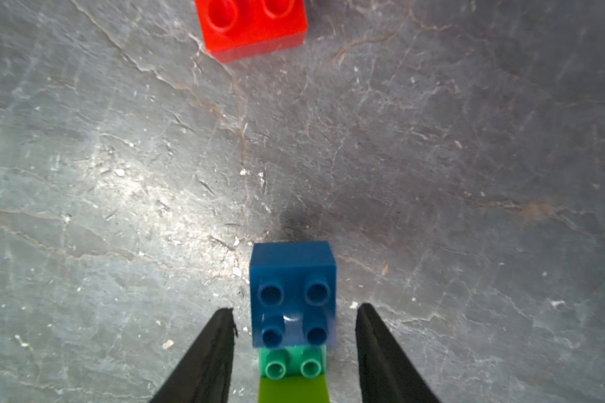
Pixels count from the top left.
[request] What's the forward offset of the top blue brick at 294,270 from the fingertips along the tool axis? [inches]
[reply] 0.3 in
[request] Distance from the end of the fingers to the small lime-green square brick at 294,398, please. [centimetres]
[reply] 4.4 cm
